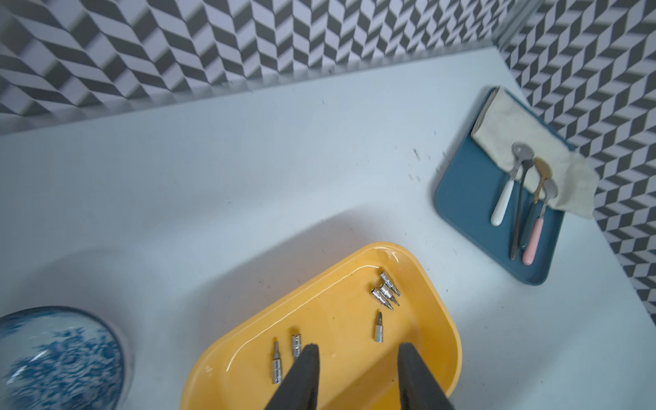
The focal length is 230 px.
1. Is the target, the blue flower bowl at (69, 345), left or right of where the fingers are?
left
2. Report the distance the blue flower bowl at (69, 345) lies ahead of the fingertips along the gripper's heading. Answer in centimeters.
6.8
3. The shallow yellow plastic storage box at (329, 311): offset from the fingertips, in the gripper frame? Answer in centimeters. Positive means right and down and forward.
(-1.2, 14.1, 14.0)
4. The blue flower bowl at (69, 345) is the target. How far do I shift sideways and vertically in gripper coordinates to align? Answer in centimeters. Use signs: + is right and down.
(-23.7, 9.9)
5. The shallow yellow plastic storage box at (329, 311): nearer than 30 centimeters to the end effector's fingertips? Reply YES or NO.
YES
